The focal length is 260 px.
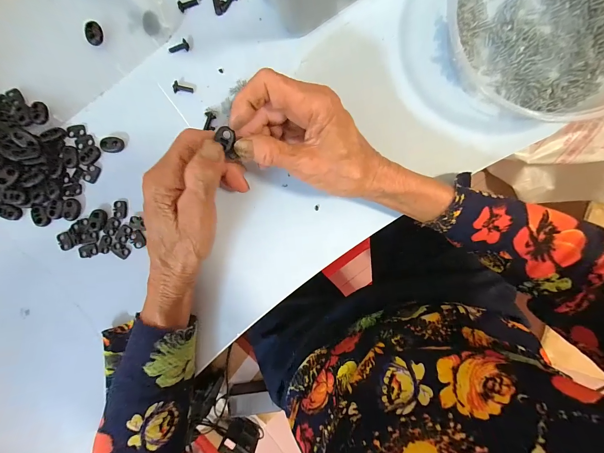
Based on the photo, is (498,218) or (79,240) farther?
(79,240)

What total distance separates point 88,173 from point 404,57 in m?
0.334

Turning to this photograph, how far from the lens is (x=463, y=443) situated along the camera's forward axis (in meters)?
0.186

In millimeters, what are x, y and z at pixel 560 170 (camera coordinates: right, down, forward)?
(755, -164, 771)

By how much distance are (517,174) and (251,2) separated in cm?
95.6

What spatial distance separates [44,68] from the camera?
262mm

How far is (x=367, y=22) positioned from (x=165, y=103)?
0.701ft

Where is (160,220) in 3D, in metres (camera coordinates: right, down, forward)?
(-0.101, -0.004, 0.189)

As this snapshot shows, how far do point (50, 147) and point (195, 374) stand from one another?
0.864ft

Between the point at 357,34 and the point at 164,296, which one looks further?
the point at 357,34

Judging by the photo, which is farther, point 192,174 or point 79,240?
point 79,240

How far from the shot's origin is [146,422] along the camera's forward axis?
0.215 metres

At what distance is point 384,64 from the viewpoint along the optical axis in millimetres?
259

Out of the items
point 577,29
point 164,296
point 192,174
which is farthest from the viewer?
point 577,29

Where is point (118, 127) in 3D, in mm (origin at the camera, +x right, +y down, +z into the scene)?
(-185, -100, 267)

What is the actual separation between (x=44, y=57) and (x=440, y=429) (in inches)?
19.23

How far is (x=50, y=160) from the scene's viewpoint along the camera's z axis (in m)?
0.257

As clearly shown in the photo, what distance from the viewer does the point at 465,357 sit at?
0.772 ft

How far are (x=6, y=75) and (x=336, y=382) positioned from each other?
491 millimetres

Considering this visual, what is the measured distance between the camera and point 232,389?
682mm

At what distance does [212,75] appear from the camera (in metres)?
0.265

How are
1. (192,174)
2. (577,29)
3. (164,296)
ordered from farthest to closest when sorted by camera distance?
(577,29), (164,296), (192,174)

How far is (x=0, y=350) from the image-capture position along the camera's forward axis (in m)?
0.392
